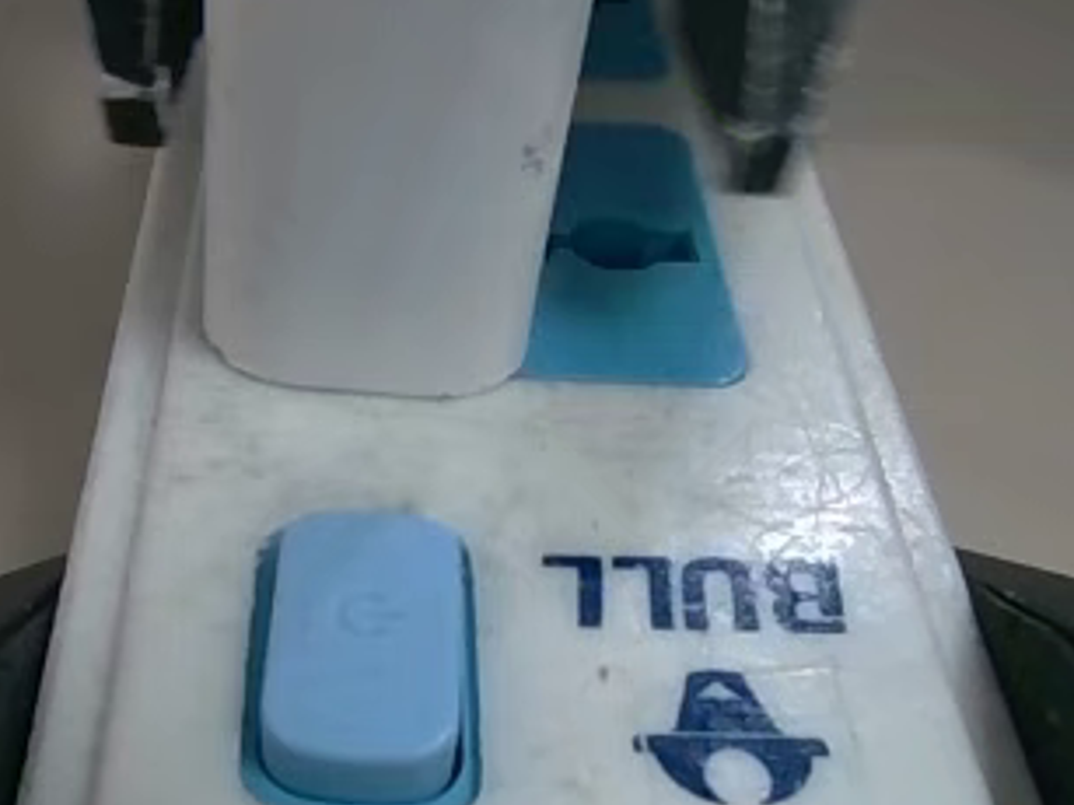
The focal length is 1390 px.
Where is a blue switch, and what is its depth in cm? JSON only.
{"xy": [365, 698], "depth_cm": 7.6}
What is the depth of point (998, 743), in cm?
8.1
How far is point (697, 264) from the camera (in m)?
0.11
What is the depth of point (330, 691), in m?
0.08
